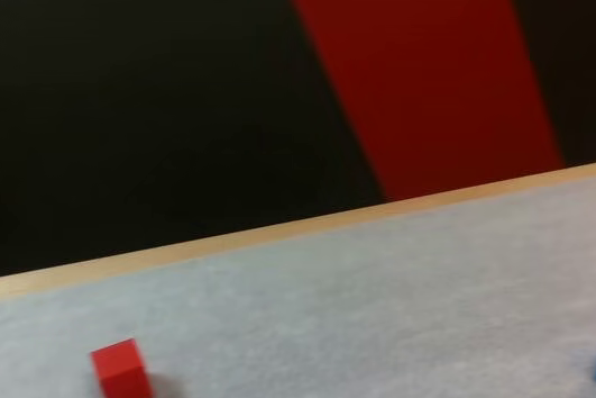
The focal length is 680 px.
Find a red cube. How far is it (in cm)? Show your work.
Position in the image: (119, 364)
Edges: (100, 383), (144, 368)
Apparent span = √((144 - 100)² + (383 - 368)²) = 46 px
True span ≈ 3.4 cm
Distance = focal length · true span / apparent span = 680 · 3.4 / 46 = 50.3 cm
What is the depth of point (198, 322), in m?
0.623
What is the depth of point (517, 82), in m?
1.085
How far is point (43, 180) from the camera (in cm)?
98.9
